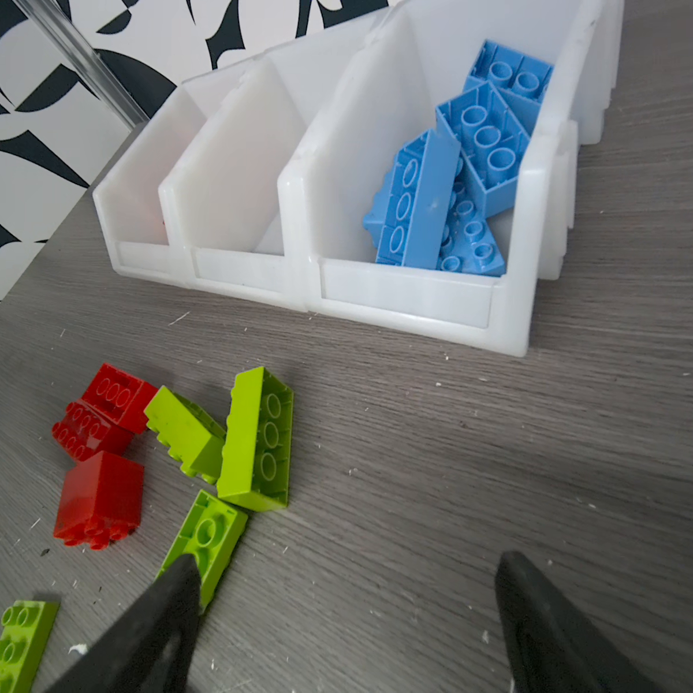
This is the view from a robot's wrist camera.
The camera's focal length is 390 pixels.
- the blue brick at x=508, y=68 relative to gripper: 0.092 m right, 0.121 m up, 0.200 m forward.
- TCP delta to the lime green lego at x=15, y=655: 0.187 m left, 0.155 m down, 0.063 m forward.
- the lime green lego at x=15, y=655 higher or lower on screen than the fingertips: Lower.
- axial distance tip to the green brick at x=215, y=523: 0.080 m.
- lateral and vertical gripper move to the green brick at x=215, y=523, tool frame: 0.068 m left, 0.077 m down.
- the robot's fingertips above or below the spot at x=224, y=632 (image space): Above.
